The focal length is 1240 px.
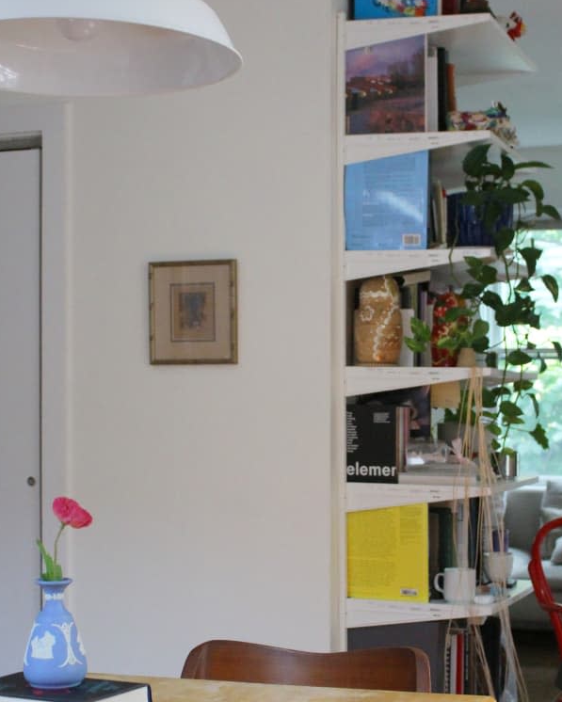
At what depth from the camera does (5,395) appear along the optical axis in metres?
4.30

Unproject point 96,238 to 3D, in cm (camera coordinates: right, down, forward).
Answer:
(-61, -37, 414)

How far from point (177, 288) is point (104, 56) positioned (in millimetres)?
2036

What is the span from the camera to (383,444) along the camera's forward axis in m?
3.79

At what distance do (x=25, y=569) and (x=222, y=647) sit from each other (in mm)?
1969

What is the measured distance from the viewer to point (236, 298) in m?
3.94

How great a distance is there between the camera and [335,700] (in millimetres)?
2024

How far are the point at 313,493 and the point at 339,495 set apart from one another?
0.08m

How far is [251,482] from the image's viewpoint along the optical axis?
3.90 metres

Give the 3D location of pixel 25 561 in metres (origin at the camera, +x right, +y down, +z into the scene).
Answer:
(-0.86, 0.71, 4.22)

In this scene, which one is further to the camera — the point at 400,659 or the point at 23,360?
the point at 23,360

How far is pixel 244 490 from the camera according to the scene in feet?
12.8

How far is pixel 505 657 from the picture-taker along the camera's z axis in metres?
4.09

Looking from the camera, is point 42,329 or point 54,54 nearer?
point 54,54

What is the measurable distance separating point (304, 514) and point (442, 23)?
1561mm

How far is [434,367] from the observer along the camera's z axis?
3.83 m

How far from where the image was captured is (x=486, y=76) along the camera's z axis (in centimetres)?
442

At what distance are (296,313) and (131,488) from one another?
0.80m

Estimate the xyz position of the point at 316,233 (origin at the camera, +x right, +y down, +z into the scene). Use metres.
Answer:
(0.11, -0.36, 3.84)

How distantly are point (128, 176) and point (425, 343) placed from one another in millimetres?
1147

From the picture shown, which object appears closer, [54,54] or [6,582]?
[54,54]
